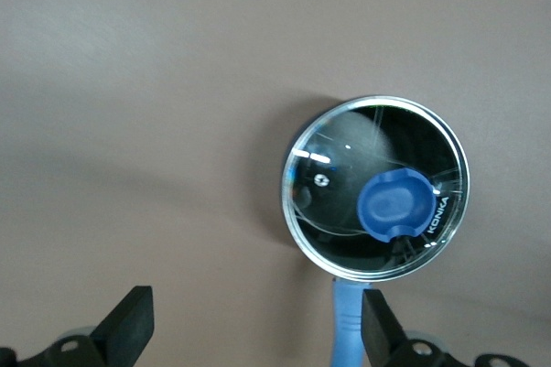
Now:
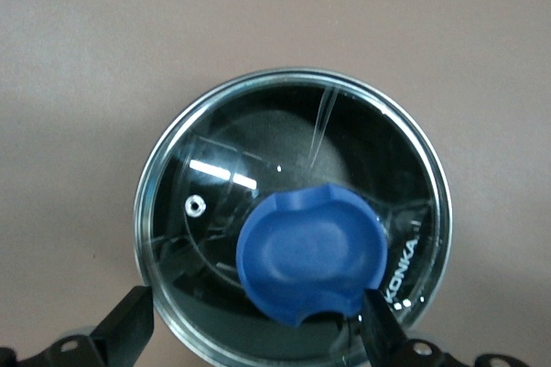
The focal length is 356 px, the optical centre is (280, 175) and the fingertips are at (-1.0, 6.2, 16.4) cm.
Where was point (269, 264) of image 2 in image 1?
[372, 210]
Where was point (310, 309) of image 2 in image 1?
[393, 234]
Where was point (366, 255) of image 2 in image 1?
[424, 205]
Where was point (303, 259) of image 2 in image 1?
[390, 208]
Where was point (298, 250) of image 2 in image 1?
[387, 203]
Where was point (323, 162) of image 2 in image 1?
[380, 146]
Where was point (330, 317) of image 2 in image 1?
[401, 239]
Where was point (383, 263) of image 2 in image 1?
[433, 209]
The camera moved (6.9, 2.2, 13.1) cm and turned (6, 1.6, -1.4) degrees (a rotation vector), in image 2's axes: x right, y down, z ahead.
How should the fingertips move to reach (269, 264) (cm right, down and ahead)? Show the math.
Match in image 1: (372, 210)
Lens distortion: small
Without the rotation = (372, 210) rotated by (-6, -1.6, 1.4) degrees = (362, 250)
Disparity in x = 362 - 269 = 93 px
Pixels from centre = 362 - 280 = 82 px
Depth = (focal length * move right - pixels from centre * move ahead) / disparity = (356 * 6.9 - 82 * 13.1) / 93 = (2456.4 - 1074.2) / 93 = 1382.2 / 93 = 14.9 cm
Right of the camera = (x - centre x) * depth / focal length = (269 - 280) * 14.9 / 356 = -0.5 cm
Down from the camera = (y - centre y) * depth / focal length = (264 - 175) * 14.9 / 356 = 3.7 cm
Offset = (right, down, depth) - fingertips = (-0.5, 3.7, 14.9) - (-1.0, 6.2, 16.4) = (0.5, -2.5, -1.5) cm
Between the fingers? no
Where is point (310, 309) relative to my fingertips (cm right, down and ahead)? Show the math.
Match in image 1: (393, 234)
Lens distortion: small
Without the rotation = (393, 234) rotated by (-6, -1.6, 1.4) degrees = (383, 275)
Disparity in x = 383 - 310 = 73 px
Pixels from centre = 383 - 280 = 103 px
Depth = (focal length * move right - pixels from centre * move ahead) / disparity = (356 * 6.9 - 103 * 13.1) / 73 = (2456.4 - 1349.3) / 73 = 1107.1 / 73 = 15.2 cm
Right of the camera = (x - centre x) * depth / focal length = (310 - 280) * 15.2 / 356 = 1.3 cm
Down from the camera = (y - centre y) * depth / focal length = (309 - 175) * 15.2 / 356 = 5.7 cm
Offset = (right, down, depth) - fingertips = (1.3, 5.7, 15.2) - (-1.0, 6.2, 16.4) = (2.3, -0.5, -1.2) cm
Between the fingers? maybe
